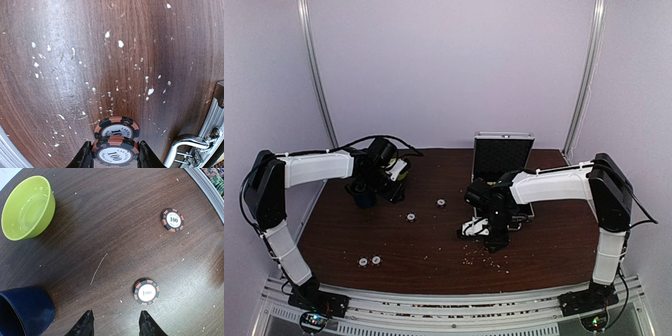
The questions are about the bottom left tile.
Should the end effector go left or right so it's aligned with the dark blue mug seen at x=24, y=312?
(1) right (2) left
2
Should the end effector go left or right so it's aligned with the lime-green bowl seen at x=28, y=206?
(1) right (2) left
2
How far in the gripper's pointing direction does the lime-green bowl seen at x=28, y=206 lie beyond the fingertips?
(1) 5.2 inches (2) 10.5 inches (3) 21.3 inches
1
